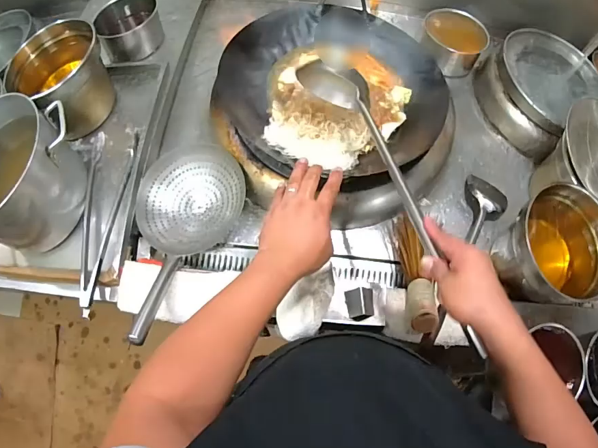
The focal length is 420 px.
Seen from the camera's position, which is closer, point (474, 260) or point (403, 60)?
point (474, 260)

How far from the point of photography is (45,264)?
0.789 meters

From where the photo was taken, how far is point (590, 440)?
13.36 inches

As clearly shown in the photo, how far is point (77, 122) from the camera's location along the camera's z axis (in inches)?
33.21

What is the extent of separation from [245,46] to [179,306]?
53.6cm

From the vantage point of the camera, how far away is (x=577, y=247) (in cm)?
79.5

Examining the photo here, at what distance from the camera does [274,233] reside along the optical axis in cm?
56.7

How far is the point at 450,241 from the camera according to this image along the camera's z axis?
0.504 m

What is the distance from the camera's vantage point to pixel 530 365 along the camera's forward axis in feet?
1.275

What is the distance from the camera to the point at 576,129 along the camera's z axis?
0.740m

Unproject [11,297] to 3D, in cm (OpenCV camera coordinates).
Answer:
(-123.0, 25.9, 146.2)

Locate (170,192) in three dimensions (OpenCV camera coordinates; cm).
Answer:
(-28.0, -7.3, 88.8)

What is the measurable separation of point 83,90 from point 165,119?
0.732ft

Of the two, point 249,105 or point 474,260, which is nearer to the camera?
point 474,260

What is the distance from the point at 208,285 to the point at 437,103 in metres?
0.567

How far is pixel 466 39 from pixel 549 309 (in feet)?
2.289

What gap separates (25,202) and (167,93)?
0.433 metres

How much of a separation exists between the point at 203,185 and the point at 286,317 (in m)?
0.367

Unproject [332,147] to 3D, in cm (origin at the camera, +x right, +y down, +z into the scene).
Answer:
(6.1, -14.3, 76.9)

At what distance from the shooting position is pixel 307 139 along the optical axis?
2.555 ft
